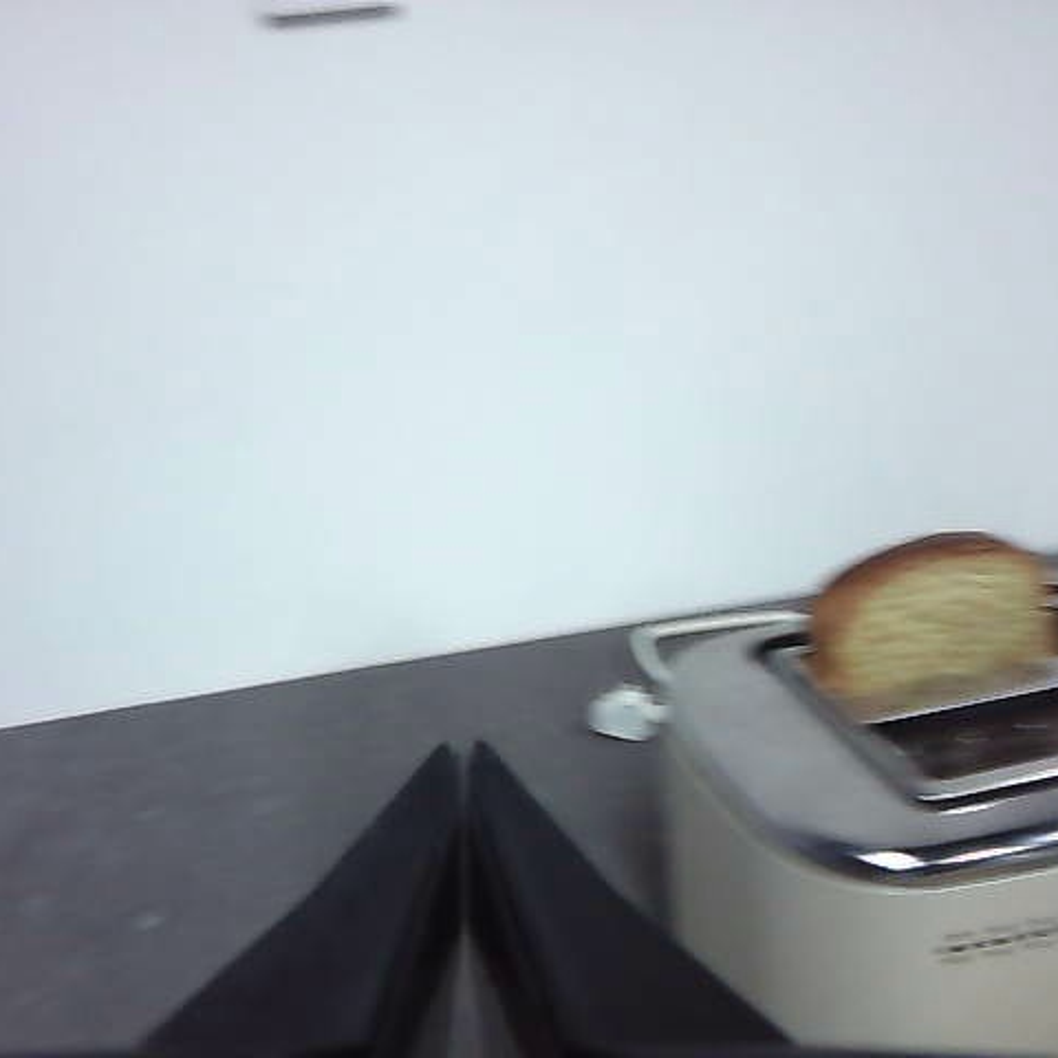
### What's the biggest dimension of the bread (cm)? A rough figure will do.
about 10 centimeters

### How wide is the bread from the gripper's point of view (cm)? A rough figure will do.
about 6 centimeters

